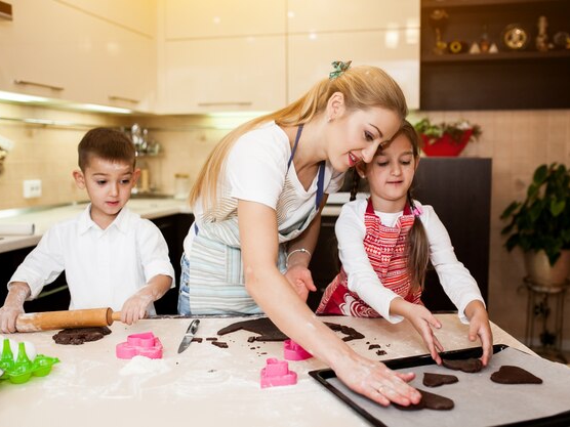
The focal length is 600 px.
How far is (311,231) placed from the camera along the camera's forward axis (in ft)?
5.63

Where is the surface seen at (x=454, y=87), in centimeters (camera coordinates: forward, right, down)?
(354, 100, -74)

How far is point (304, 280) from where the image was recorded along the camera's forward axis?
1.37 m

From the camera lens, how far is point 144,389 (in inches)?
38.3

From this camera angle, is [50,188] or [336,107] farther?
[50,188]

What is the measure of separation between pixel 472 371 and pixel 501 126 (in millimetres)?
2755

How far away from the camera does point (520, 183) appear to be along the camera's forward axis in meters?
3.52

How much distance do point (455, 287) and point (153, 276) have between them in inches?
29.7

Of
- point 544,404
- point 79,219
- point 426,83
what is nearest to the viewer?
point 544,404

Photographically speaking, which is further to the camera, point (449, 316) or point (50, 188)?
point (50, 188)

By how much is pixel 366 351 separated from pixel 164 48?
2.82 m

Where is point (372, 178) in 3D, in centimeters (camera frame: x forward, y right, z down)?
(156, 23, -9)

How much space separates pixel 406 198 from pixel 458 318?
0.38 meters

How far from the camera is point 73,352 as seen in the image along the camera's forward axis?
1.15 metres

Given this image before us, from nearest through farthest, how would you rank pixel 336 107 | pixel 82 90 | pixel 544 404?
pixel 544 404 → pixel 336 107 → pixel 82 90

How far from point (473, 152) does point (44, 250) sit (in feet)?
8.66

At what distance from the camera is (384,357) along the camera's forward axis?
1.14 meters

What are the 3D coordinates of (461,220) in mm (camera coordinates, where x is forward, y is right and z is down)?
(3020, 889, 36)

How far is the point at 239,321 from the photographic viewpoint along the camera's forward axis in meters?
1.37

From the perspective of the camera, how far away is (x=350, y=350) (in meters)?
1.01

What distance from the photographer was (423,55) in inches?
131

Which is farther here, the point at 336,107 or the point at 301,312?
the point at 336,107

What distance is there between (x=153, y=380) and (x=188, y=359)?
111 mm
